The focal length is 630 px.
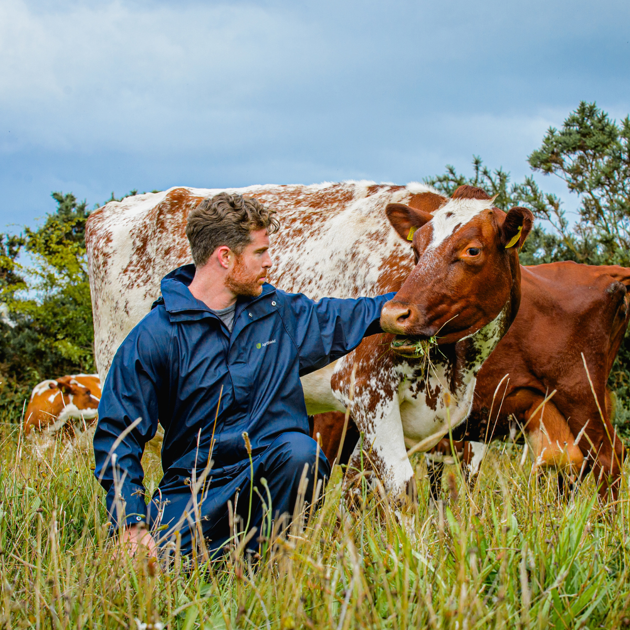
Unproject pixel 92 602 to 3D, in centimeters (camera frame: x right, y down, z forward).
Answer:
(-74, 96, 211)

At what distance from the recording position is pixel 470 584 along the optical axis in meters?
1.91

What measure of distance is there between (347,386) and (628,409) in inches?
251

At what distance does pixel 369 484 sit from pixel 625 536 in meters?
1.68

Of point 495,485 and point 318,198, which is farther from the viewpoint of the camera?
point 318,198

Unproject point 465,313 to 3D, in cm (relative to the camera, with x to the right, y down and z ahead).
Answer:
(86, -1, 359)

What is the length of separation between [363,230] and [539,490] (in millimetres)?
2311

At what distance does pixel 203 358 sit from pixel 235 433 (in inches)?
14.7

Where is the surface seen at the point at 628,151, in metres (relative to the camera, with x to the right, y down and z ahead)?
(5.22, -2.72, 10.49)

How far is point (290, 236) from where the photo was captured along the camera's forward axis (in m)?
5.41

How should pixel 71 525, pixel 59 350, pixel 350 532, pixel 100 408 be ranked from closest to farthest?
pixel 350 532, pixel 100 408, pixel 71 525, pixel 59 350

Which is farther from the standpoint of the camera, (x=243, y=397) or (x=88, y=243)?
(x=88, y=243)

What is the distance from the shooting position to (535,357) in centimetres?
563

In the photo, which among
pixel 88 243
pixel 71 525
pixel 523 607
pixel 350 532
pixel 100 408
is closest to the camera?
pixel 523 607

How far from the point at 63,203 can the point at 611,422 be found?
17.0m

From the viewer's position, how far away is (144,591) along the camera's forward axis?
201 cm

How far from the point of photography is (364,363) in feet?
13.4

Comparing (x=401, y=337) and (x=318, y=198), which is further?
(x=318, y=198)

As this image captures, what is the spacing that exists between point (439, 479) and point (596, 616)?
3.46m

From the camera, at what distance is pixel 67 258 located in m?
15.5

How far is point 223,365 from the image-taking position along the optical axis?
2.95m

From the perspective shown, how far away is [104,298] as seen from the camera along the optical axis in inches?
251

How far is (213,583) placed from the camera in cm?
200
